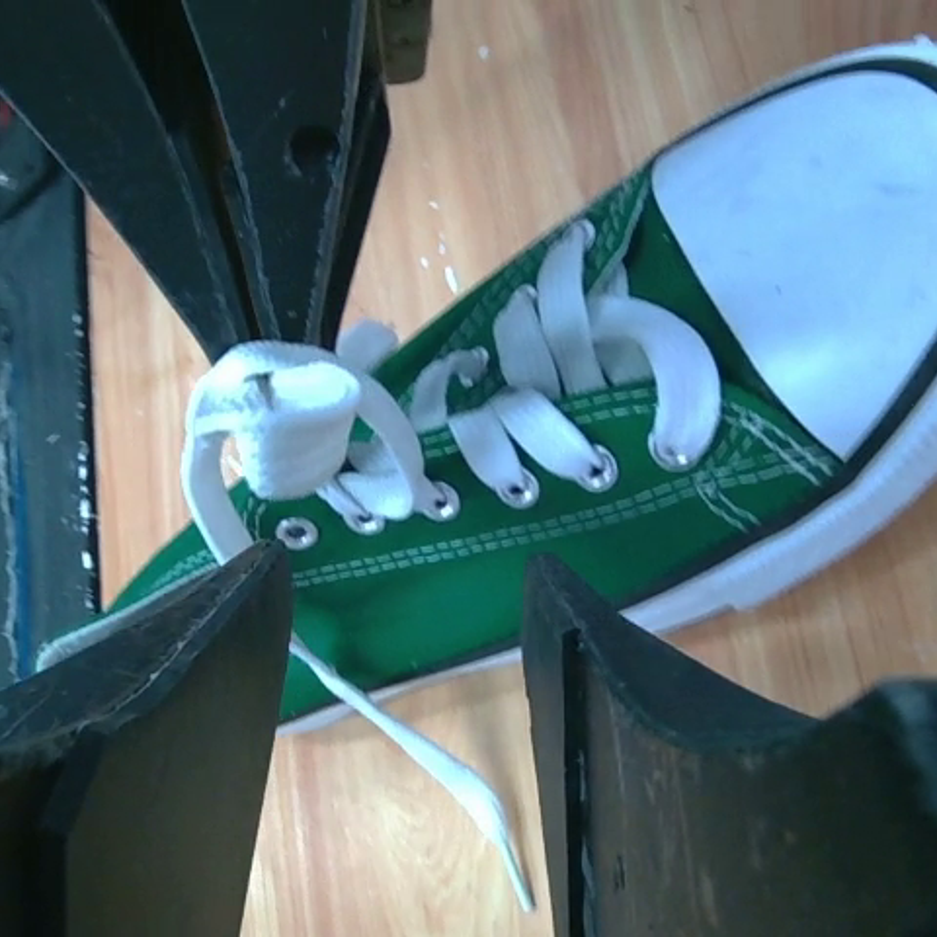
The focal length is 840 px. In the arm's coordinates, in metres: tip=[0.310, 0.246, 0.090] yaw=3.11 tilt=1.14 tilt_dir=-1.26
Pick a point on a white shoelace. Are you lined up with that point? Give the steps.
White shoelace: at (282, 399)
Where the gripper would land if lowered straight down: (604, 572)
Offset right in the picture ≈ -0.003 m
Offset up in the picture ≈ 0.026 m
Picture right, in the arm's axes = (cos(yaw), sin(yaw)) = (cos(3.11), sin(3.11)) = (-1.000, 0.032)
Picture up, in the arm's axes = (-sin(yaw), cos(yaw)) = (-0.032, -1.000)
Move = offset right × picture right + offset up × picture up = -0.003 × (-1.000, 0.032) + 0.026 × (-0.032, -1.000) = (0.002, -0.026) m
New position = tip + move = (0.310, 0.246) + (0.002, -0.026) = (0.312, 0.220) m
Distance to move = √(0.002² + (-0.026)²) = 0.026 m
Lined up (within 0.02 m)? 0.026 ≥ 0.02, so no
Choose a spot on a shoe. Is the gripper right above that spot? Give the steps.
Shoe: at (705, 385)
Where the gripper would land if lowered straight down: (604, 572)
Offset right in the picture ≈ 0.046 m
Offset up in the picture ≈ 0.031 m
Picture right, in the arm's axes = (cos(yaw), sin(yaw)) = (cos(3.11), sin(3.11)) = (-1.000, 0.032)
Picture up, in the arm's axes = (-sin(yaw), cos(yaw)) = (-0.032, -1.000)
Move = offset right × picture right + offset up × picture up = 0.046 × (-1.000, 0.032) + 0.031 × (-0.032, -1.000) = (-0.047, -0.030) m
New position = tip + move = (0.310, 0.246) + (-0.047, -0.030) = (0.263, 0.216) m
Distance to move = √((-0.047)² + (-0.030)²) = 0.056 m
Lined up (within 0.02 m)? 0.056 ≥ 0.02, so no
